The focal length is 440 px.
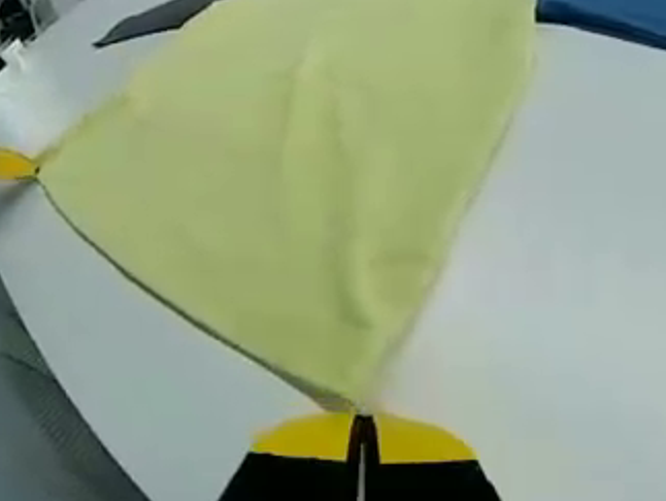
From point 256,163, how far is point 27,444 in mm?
188

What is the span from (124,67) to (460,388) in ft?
1.57

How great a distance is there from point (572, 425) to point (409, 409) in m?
0.05

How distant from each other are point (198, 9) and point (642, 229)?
511 millimetres

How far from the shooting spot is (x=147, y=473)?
0.14 metres

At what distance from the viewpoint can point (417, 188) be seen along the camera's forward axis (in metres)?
0.17

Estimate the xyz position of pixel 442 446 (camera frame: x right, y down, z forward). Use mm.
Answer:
(24, 45, 90)

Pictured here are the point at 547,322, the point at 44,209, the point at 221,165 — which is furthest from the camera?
the point at 44,209

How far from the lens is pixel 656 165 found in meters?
0.13

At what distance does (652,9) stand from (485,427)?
261mm

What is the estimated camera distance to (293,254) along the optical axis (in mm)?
169

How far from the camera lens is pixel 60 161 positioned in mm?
319

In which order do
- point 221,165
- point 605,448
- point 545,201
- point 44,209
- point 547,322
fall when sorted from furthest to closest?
point 44,209 > point 221,165 > point 545,201 > point 547,322 > point 605,448

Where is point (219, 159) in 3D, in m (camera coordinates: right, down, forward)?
(-0.061, -0.048, 0.224)

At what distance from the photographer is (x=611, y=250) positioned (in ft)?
0.41

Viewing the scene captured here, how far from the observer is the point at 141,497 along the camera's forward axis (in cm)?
13.1

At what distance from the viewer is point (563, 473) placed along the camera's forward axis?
0.311 feet

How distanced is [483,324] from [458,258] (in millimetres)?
27

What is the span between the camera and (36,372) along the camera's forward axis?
18.8 cm

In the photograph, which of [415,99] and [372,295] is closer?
[372,295]

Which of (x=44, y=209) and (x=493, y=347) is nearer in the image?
(x=493, y=347)

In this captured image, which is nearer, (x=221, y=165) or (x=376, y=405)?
(x=376, y=405)

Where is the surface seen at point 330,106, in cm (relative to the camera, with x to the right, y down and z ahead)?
(-0.1, -7.5, 21.8)
